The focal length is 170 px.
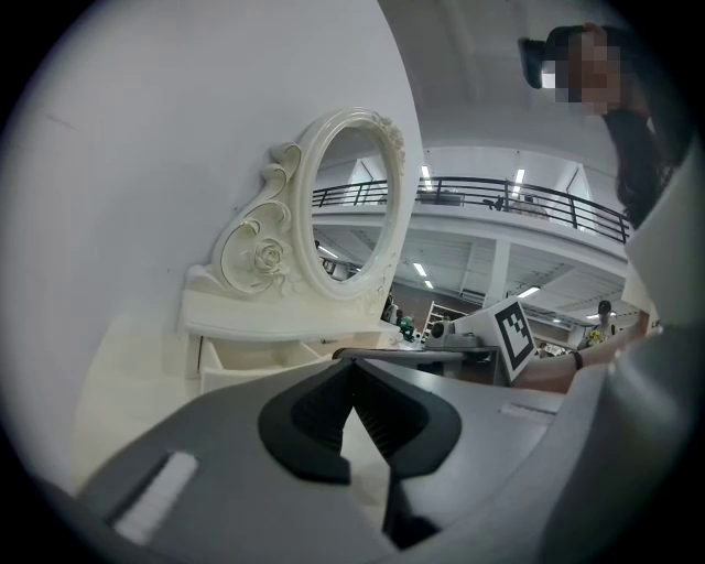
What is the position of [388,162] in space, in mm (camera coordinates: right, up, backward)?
(158, 514, -620)

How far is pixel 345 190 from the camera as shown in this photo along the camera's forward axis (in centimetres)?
424.4

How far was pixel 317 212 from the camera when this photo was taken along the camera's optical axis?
4.371 meters

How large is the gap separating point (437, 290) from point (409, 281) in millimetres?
1017

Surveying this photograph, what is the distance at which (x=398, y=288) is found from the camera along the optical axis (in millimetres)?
5814

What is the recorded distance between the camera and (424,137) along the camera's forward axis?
3.156 meters

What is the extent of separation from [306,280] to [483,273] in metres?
4.730

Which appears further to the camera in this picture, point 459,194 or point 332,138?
point 459,194

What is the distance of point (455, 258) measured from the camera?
3801mm

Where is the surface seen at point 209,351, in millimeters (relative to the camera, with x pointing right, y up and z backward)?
(-150, -75, -136)

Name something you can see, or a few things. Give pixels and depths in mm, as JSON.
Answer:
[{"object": "drawer", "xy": [257, 356], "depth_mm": 208}]

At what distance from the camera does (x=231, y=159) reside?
8.84 inches

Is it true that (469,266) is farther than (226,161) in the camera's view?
Yes

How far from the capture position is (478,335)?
0.410 feet

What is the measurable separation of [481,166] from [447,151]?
942 millimetres

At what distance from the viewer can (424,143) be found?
3.311m

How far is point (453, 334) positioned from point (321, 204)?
5.091 meters

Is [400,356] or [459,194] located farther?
[459,194]
